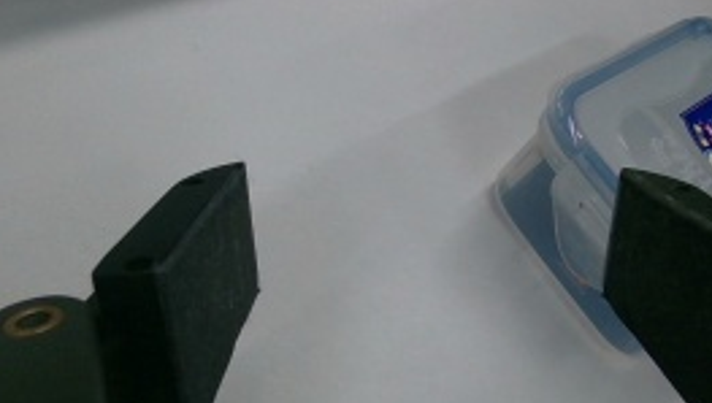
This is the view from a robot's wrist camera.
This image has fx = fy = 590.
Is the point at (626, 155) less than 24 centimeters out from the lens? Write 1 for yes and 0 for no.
1
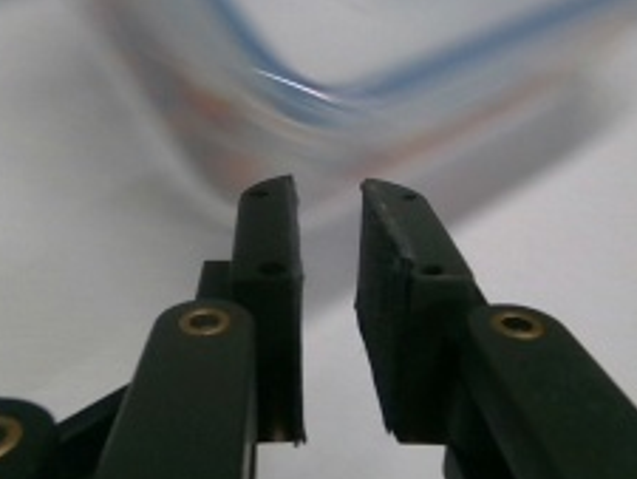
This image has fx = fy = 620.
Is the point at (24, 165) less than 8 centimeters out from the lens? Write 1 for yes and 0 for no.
0
